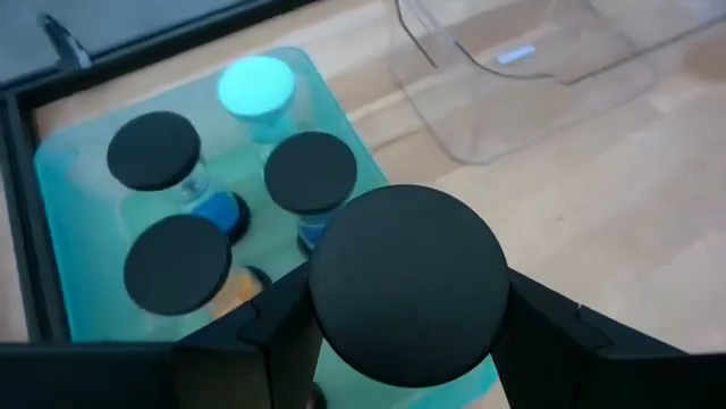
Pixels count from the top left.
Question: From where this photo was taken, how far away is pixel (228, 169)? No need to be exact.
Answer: 301 millimeters

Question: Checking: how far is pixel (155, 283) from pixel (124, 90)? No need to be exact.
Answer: 264 millimeters

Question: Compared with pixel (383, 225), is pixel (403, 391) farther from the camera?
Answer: yes

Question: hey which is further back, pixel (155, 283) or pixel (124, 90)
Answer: pixel (124, 90)

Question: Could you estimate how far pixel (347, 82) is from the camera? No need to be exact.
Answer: 340 millimeters

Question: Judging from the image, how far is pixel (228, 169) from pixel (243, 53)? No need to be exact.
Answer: 131 millimeters

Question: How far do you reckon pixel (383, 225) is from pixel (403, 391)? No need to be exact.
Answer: 187 millimeters

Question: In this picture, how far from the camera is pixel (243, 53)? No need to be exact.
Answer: 356 millimeters

